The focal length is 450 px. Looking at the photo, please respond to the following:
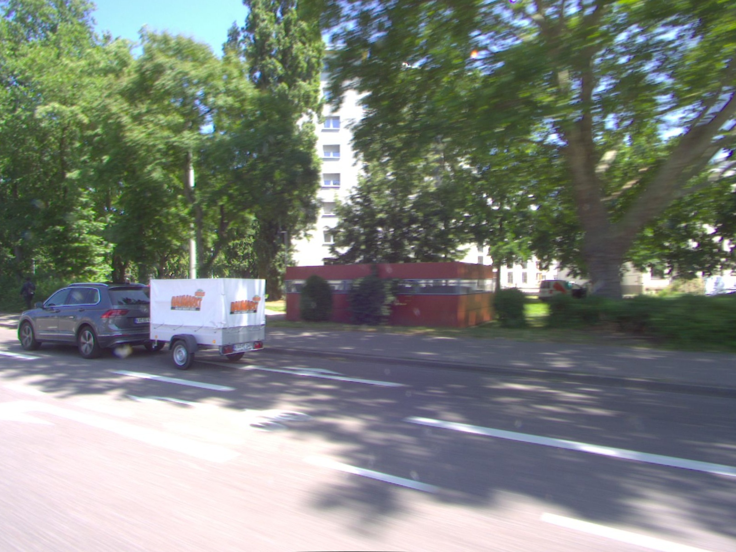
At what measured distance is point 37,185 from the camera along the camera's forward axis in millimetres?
22497

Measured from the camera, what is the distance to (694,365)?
8.20 meters

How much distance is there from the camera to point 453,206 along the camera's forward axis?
70.3ft

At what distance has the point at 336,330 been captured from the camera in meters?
13.7

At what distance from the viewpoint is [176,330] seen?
8.68 metres

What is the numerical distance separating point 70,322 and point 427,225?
1762cm

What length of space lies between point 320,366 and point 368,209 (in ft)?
65.0

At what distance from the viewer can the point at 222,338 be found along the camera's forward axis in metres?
8.03

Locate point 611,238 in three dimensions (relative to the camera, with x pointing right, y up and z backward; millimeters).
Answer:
(6711, 991, -12809)

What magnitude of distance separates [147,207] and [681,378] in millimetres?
19871

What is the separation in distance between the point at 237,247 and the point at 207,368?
6694 centimetres

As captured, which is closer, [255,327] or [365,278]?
[255,327]

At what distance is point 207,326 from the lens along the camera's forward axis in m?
8.23

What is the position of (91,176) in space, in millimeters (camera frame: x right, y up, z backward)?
(-11102, 3829, -17758)

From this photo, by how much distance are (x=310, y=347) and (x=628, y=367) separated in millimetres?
6438

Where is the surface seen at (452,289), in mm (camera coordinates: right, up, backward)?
(2985, -454, -16116)

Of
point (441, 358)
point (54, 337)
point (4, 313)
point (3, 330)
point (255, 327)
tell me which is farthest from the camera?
point (4, 313)

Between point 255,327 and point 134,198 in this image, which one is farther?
point 134,198

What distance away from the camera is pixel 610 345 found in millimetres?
10312

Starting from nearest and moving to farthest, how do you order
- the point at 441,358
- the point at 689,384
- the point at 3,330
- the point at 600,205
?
the point at 689,384 → the point at 441,358 → the point at 600,205 → the point at 3,330

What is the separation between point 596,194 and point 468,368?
762 cm

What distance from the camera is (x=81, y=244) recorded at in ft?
78.1

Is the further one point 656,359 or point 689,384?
point 656,359
